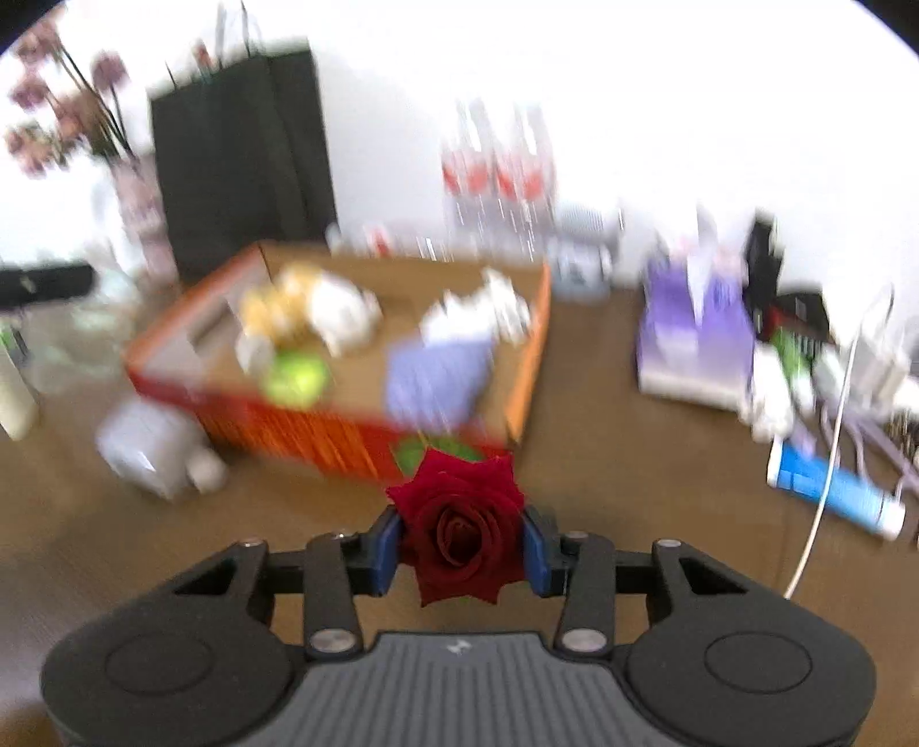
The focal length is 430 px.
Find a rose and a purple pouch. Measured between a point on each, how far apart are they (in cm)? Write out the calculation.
Rose: pixel (460, 509), depth ~ 12.9 cm
Purple pouch: pixel (435, 385), depth ~ 29.4 cm
Difference in the image plane ~ 5.2 cm
Depth difference = 29.4 - 12.9 = 16.5 cm
Straight-line distance = sqrt(difference in the image plane**2 + depth difference**2) = sqrt(5.2**2 + 16.5**2) = 17.3 cm
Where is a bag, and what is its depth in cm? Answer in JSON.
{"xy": [240, 135], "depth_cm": 38.8}
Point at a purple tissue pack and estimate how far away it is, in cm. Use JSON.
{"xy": [703, 361], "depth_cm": 30.7}
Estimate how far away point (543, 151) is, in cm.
40.3
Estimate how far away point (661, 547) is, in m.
0.09
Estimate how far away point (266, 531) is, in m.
0.26
